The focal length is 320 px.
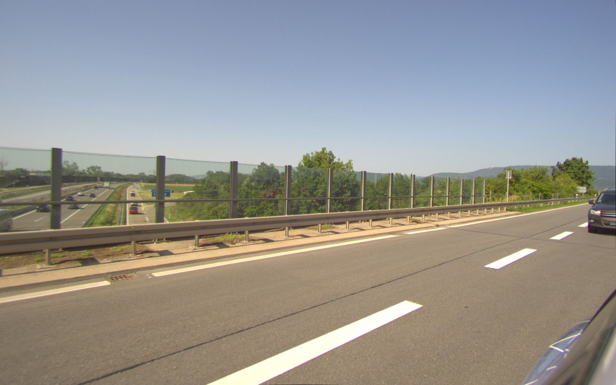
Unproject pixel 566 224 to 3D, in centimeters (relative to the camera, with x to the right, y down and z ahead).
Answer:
(1178, 155, 1429)

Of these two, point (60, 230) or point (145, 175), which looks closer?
point (60, 230)

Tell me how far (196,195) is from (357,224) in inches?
241

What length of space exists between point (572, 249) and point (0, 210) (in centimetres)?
1259

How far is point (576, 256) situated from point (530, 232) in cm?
473

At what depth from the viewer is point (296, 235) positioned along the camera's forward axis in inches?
370

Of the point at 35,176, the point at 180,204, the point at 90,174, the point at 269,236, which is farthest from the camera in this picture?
the point at 269,236

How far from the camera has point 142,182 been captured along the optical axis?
24.7 ft

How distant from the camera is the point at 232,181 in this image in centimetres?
911

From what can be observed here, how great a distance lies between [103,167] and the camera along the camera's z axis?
23.1 ft

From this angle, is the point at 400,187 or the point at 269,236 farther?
the point at 400,187

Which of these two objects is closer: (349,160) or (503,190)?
(503,190)

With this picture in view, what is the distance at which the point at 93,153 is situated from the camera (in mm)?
6846

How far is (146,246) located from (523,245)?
9.56m

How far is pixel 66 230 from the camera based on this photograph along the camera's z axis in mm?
5401

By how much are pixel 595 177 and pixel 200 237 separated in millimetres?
91982

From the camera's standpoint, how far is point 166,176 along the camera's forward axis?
25.8 ft

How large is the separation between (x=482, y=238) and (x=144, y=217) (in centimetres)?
956

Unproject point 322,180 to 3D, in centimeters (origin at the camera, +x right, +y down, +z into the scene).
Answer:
(211, -91, 3528)

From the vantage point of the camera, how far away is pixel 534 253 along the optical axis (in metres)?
7.54

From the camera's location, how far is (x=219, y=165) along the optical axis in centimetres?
881

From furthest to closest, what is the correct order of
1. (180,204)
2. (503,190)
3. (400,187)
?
(400,187) → (503,190) → (180,204)

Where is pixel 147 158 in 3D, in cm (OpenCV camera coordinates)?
(-372, -71, 758)
